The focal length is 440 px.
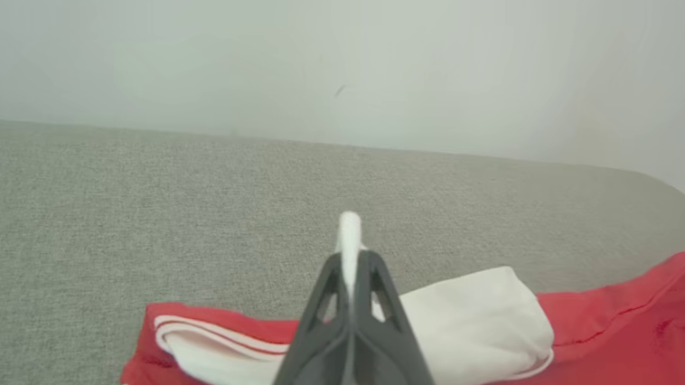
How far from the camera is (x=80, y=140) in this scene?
0.315 m

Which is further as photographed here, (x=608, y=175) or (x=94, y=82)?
(x=608, y=175)

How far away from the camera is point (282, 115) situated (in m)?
0.558

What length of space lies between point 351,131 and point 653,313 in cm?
40.7

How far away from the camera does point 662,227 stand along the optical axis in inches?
18.11

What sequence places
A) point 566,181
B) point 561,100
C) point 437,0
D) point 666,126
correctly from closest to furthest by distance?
point 566,181 → point 437,0 → point 561,100 → point 666,126

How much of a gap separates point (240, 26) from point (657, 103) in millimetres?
719

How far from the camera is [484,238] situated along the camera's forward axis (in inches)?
12.92

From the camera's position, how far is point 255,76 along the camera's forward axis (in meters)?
0.523

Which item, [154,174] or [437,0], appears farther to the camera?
[437,0]

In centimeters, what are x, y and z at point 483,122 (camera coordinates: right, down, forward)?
(21.2, -10.2, 67.1)

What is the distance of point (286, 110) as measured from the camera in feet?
1.830

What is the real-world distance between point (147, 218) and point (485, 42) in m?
0.505

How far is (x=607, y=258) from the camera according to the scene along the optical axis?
354 mm

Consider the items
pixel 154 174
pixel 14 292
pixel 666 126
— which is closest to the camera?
pixel 14 292

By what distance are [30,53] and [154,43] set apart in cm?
11.4

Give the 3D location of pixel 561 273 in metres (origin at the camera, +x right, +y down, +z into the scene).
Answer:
(0.161, 0.059, 0.314)

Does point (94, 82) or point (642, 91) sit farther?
point (642, 91)

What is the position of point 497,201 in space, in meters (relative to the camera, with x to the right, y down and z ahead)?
(0.139, 0.009, 0.392)

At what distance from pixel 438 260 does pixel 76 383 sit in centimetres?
21.1

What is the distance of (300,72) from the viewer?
1.767 feet

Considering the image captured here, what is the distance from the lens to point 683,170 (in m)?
0.928

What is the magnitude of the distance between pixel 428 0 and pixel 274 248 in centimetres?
41.2
